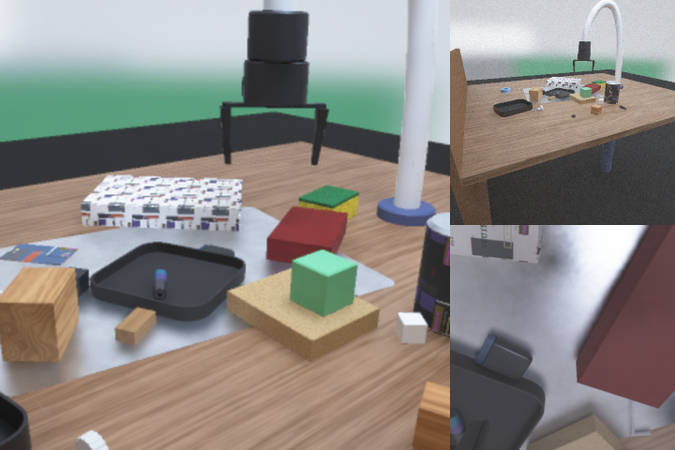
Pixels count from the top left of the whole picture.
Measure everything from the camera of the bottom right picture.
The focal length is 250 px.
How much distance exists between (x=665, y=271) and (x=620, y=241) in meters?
0.042

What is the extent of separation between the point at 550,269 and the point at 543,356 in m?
0.084

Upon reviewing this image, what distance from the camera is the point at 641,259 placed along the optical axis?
173mm

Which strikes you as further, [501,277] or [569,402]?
[569,402]

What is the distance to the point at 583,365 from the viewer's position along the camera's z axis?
21.5cm

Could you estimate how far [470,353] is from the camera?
0.783 ft

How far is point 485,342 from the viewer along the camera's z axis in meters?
0.221

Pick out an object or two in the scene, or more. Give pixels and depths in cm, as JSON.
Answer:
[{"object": "hex key", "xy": [633, 422], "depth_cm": 28.3}, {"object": "battery", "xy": [454, 424], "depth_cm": 27.0}, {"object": "tray", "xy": [471, 400], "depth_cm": 26.9}, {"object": "plug", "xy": [504, 357], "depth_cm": 22.8}, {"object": "box", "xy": [656, 318], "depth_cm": 18.1}]

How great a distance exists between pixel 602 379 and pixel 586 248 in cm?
10.7

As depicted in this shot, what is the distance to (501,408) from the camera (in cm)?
27.5

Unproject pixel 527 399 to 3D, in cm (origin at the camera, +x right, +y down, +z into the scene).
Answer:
(-3.7, 6.6, 26.7)

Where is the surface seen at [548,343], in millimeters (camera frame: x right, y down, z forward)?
(-13, 6, 232)

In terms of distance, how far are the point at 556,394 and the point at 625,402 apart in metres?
0.077

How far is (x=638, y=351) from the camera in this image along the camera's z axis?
0.645 feet

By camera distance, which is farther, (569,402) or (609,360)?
(569,402)

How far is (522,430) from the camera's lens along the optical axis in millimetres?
295

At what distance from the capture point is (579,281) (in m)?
0.199
